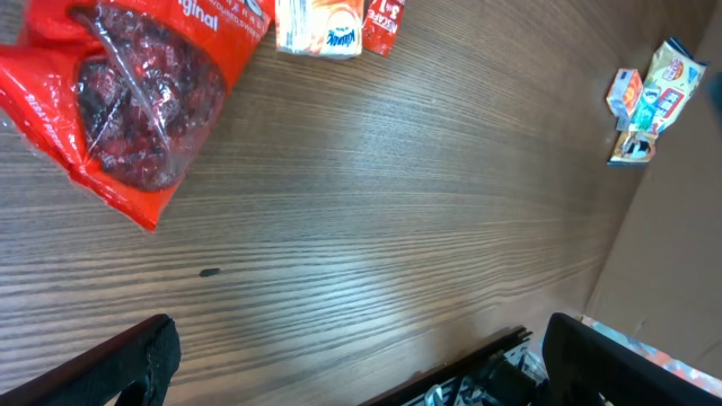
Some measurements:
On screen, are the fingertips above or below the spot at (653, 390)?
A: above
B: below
A
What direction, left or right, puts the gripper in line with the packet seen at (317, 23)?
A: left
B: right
A
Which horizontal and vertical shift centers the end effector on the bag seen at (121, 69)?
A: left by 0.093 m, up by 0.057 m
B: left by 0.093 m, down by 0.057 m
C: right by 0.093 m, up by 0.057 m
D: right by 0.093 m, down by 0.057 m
A
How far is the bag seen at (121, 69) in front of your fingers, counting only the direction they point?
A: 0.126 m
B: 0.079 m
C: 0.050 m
B
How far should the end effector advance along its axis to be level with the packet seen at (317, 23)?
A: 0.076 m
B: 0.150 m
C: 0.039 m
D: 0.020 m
B
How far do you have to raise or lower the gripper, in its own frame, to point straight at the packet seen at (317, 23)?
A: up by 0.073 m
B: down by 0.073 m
A
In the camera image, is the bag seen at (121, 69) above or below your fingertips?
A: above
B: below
A
